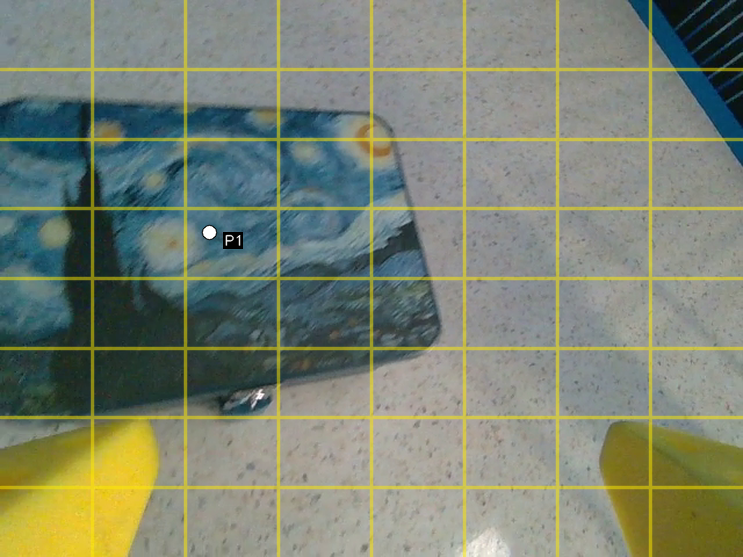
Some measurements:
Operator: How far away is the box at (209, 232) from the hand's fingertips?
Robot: It's 12.8 centimeters.
